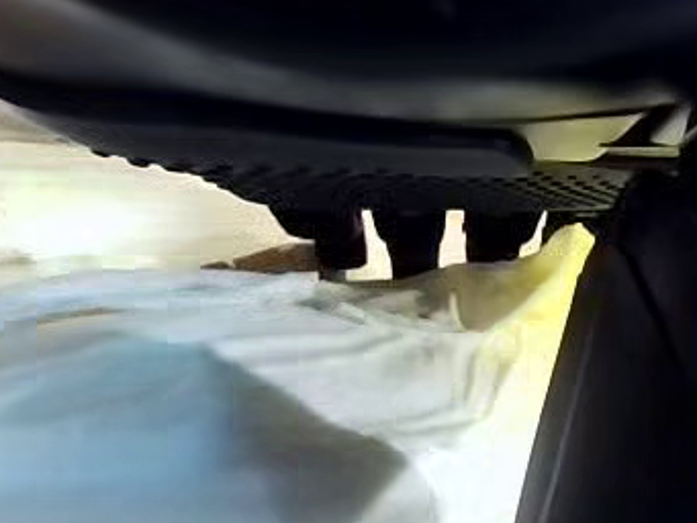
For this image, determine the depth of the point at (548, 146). Roughly 59 mm from the viewpoint.
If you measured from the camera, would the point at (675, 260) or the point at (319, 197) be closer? The point at (675, 260).
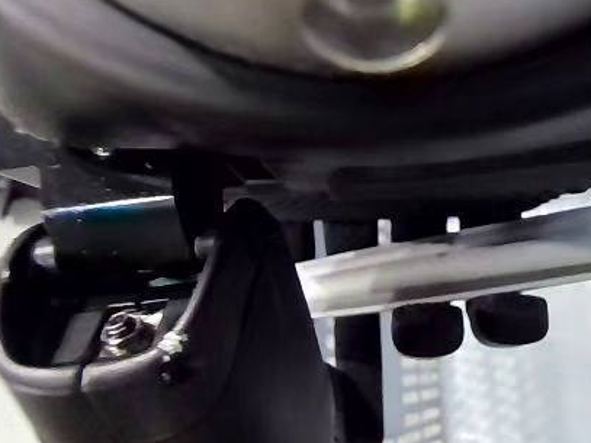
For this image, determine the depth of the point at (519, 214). Roughly 102 mm from the viewpoint.
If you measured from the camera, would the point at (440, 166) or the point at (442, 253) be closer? The point at (440, 166).
